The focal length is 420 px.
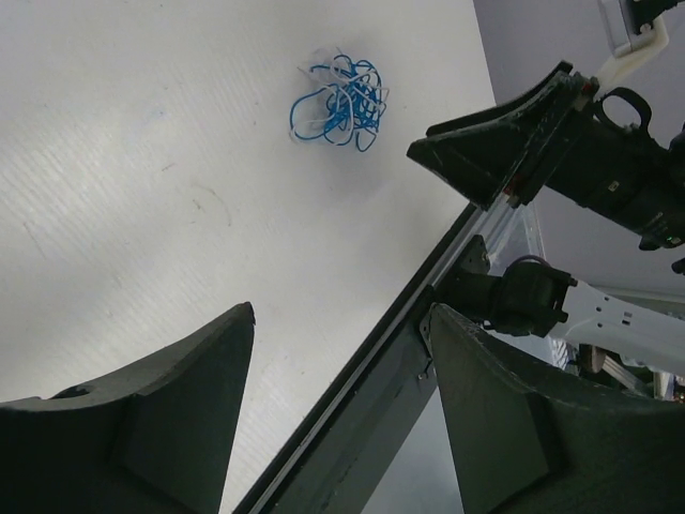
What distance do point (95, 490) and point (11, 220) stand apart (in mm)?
242

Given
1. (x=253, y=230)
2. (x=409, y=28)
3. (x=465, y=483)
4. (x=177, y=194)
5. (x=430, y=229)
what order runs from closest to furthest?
(x=465, y=483) → (x=177, y=194) → (x=253, y=230) → (x=409, y=28) → (x=430, y=229)

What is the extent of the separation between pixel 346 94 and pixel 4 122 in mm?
274

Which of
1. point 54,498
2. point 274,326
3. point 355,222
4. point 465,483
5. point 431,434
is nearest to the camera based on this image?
point 54,498

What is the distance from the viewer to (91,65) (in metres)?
0.259

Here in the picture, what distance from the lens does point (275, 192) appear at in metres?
0.369

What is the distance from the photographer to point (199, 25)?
30.5 cm

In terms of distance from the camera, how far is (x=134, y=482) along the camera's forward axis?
0.068m

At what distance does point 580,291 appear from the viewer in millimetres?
488

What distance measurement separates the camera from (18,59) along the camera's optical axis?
0.234 metres

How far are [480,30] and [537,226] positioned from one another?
1.237ft

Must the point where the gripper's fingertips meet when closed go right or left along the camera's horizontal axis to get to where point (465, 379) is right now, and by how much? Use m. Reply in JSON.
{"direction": "right", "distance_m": 0.032}

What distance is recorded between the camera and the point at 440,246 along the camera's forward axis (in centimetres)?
57.5

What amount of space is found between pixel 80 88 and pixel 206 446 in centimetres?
25.4

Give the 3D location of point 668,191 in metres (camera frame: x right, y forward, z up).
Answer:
(0.217, 0.279, 0.049)

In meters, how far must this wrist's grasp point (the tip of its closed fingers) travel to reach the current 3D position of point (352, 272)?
0.302

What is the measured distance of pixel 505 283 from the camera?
0.521m

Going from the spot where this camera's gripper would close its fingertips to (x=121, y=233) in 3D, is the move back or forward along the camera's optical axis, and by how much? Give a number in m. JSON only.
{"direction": "forward", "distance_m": 0.132}

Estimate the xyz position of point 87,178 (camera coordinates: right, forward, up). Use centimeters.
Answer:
(-16.3, 26.3, 5.4)

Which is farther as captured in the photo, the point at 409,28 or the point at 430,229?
the point at 430,229

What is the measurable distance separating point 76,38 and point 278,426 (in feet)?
1.118

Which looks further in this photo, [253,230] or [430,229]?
[430,229]

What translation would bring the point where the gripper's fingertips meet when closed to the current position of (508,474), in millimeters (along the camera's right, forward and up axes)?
(32, -71, -23)

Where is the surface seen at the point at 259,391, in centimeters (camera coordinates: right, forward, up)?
(-7.7, 37.8, -11.5)

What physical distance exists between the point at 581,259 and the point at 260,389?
70.7 cm

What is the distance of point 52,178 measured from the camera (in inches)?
9.86

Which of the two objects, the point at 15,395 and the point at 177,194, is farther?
the point at 177,194
